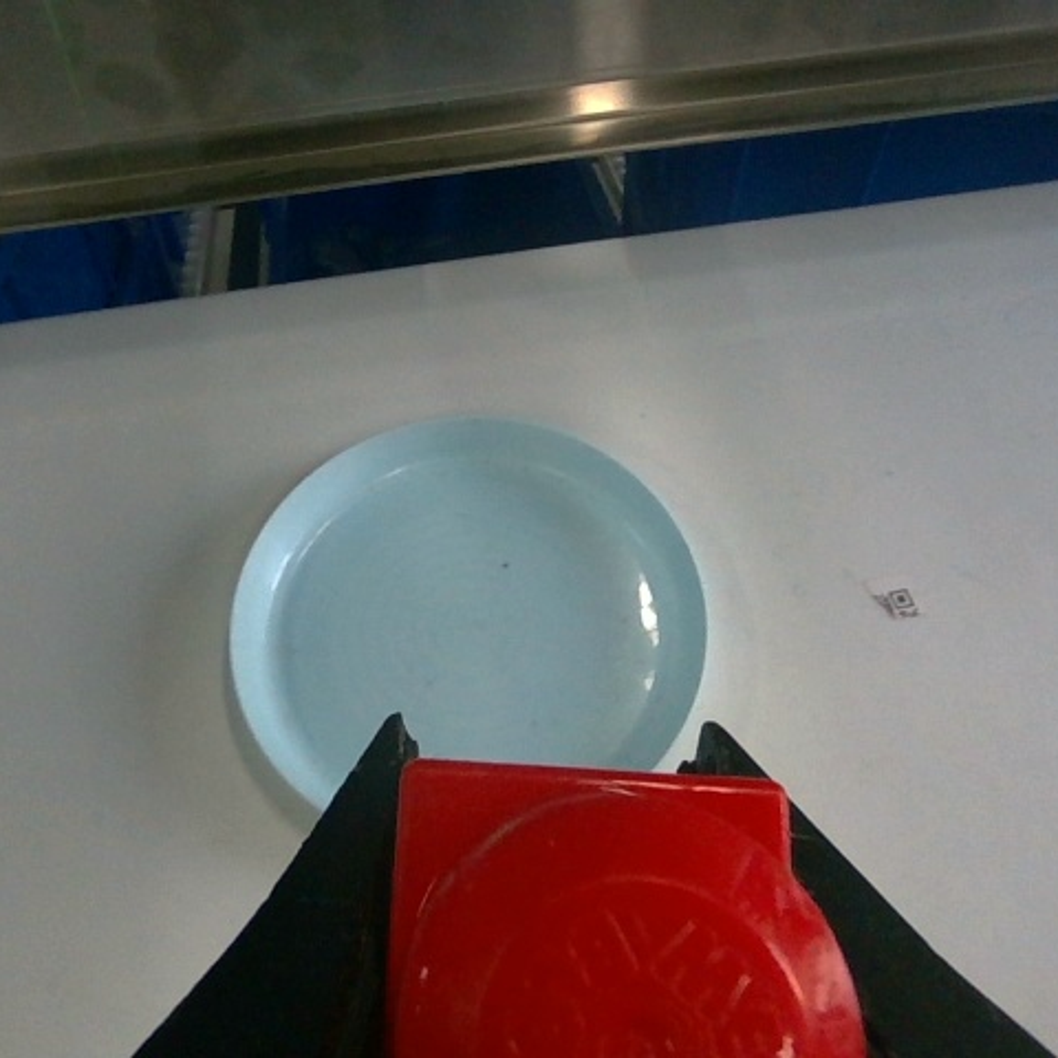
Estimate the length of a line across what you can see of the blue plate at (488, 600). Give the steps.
Actual span ~ 18.3 cm
Opposite edges: (232, 632), (696, 575)
Span in pixels = sqrt((696 - 232)**2 + (632 - 575)**2) = 467 px
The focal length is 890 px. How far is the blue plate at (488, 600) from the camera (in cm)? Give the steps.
Depth = focal length * actual span / span in pixels = 890 * 18.3 / 467 = 34.9 cm
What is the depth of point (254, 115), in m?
0.344
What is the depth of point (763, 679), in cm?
34.1
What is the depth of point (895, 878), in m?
0.303
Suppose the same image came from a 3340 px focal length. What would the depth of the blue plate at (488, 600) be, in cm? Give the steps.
Depth = focal length * actual span / span in pixels = 3340 * 18.3 / 467 = 130.9 cm
